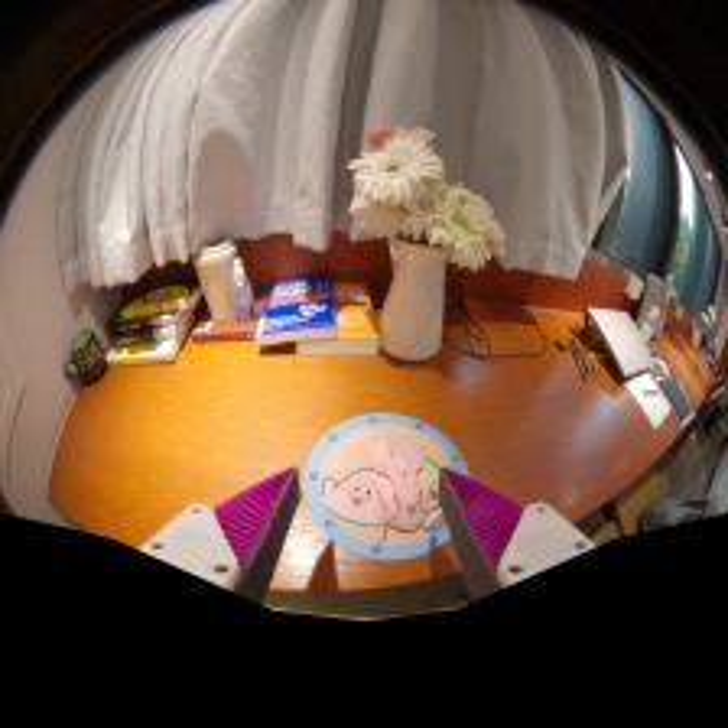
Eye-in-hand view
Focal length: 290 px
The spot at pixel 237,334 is 1.8 cm above the work surface.
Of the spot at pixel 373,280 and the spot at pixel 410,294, the spot at pixel 410,294 is higher.
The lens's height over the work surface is 34.5 cm.
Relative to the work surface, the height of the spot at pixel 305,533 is 0.0 cm.
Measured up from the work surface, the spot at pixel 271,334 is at 4.8 cm.
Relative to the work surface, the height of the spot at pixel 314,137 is 37.0 cm.
